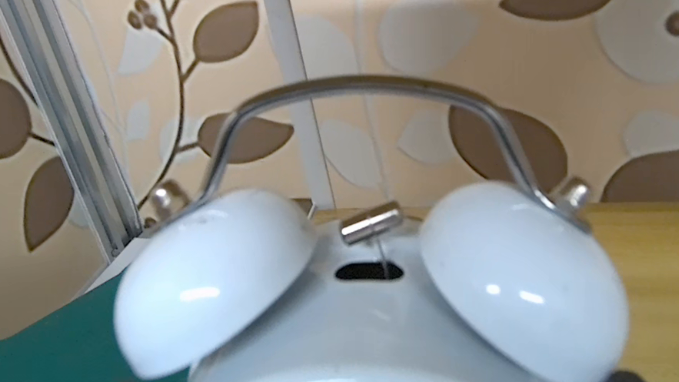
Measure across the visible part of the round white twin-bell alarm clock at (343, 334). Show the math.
Physical size ≈ 8.1 cm
Endpoints: (118, 338), (627, 331)
Apparent size = sqrt((627 - 118)^2 + (338 - 331)^2) = 509 px
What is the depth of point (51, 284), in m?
0.530
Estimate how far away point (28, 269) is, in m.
0.505
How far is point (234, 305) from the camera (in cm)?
8.1
